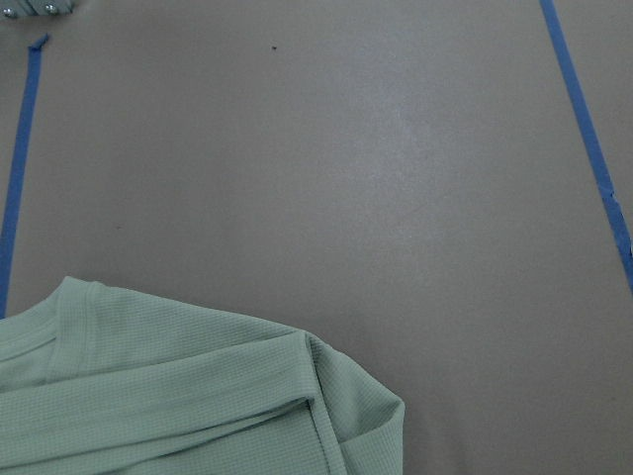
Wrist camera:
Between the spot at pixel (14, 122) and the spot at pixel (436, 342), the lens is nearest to the spot at pixel (436, 342).
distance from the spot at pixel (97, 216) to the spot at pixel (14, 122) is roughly 106 mm
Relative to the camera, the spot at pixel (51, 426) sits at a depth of 259 mm.
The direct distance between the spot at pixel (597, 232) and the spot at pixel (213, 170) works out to 256 mm.
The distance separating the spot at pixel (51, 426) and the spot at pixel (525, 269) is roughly 296 mm.
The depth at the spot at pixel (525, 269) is 286 mm.
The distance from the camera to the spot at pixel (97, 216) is 306 mm.
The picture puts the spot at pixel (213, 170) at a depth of 315 mm.
